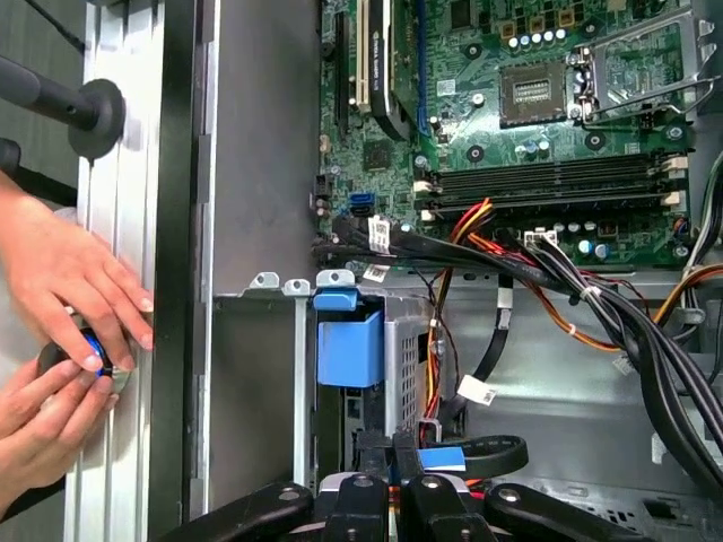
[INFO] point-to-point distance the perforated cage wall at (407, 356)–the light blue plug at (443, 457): 6.9cm.
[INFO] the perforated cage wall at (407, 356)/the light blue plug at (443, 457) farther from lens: The perforated cage wall.
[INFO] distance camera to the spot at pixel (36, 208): 44.7cm.
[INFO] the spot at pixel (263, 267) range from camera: 27.7cm.
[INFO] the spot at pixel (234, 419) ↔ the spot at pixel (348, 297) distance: 11.4cm.
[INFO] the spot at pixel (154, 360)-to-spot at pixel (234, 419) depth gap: 4.7cm.
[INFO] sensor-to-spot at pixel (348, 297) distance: 18.1cm.
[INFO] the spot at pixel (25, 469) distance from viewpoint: 37.1cm.
